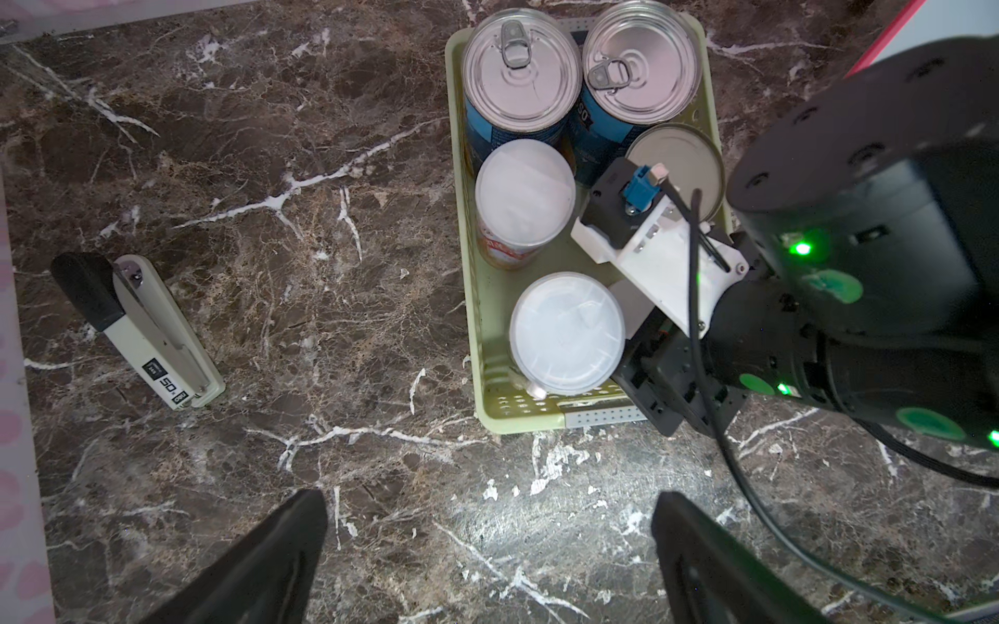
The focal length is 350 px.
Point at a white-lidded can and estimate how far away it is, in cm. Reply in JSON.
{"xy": [567, 321], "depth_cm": 20.2}
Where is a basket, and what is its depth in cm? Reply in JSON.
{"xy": [588, 410], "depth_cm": 25.9}
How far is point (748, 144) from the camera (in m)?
0.361
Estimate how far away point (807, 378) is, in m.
0.143
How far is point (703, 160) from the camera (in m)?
0.248
